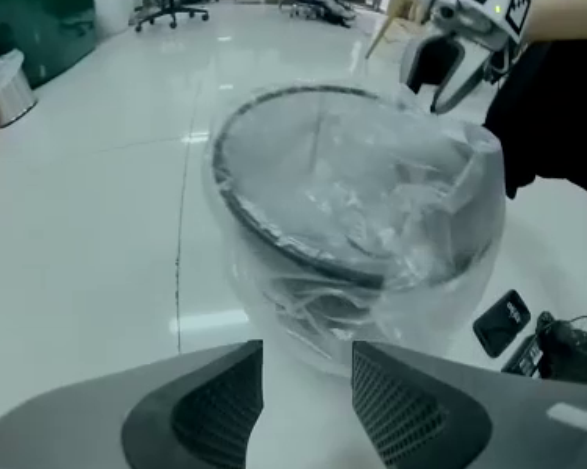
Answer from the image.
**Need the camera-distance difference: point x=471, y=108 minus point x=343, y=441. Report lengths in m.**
0.740 m.

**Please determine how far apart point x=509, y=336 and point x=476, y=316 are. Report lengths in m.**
0.097 m.

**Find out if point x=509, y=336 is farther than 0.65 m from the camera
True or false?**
False.

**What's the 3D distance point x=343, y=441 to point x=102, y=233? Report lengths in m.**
0.567 m.

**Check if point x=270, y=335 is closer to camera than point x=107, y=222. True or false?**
True.

